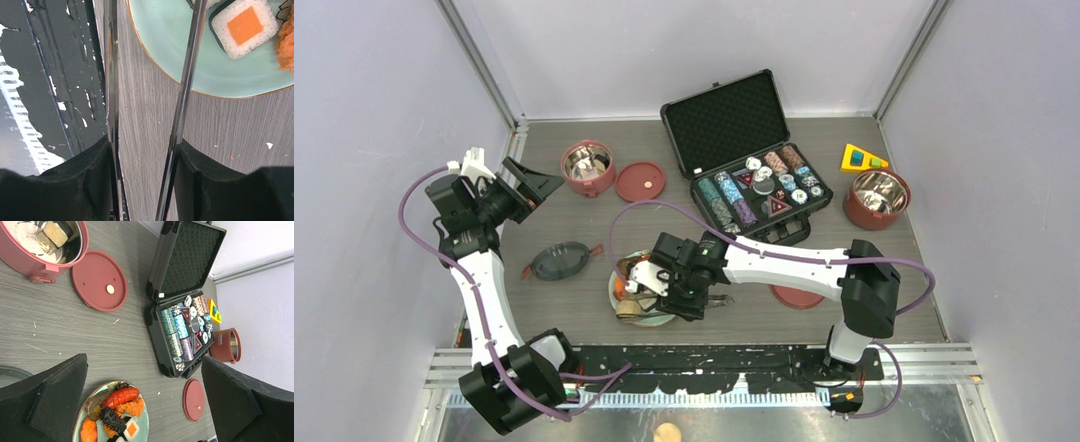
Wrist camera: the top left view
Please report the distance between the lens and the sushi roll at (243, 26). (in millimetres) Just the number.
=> 152
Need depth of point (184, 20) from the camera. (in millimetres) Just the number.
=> 182
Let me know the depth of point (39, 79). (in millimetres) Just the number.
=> 227
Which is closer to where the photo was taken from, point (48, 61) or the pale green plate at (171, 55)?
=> pale green plate at (171, 55)
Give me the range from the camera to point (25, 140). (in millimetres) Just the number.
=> 278
